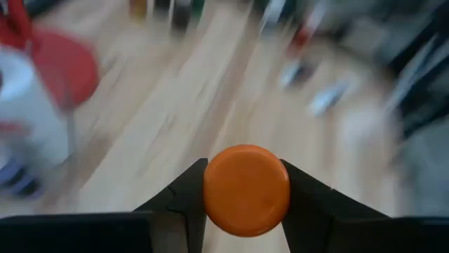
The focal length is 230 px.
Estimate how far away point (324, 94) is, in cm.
50.9
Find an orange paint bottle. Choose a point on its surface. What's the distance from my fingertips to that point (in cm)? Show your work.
Where the fingertips would meet: at (246, 168), depth ~ 11.0 cm
Orange paint bottle: at (246, 190), depth ~ 7.9 cm
Forward = object depth - fingertip depth = 7.9 - 11.0 = -3.1 cm
Right of the fingertips ~ -0.3 cm
Down from the fingertips ~ 0.2 cm
Total distance = sqrt(forward**2 + right**2 + down**2) = sqrt((-3.1)**2 + (-0.3)**2 + 0.2**2) = 3.1 cm
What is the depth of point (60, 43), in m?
0.336
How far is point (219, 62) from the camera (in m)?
0.460
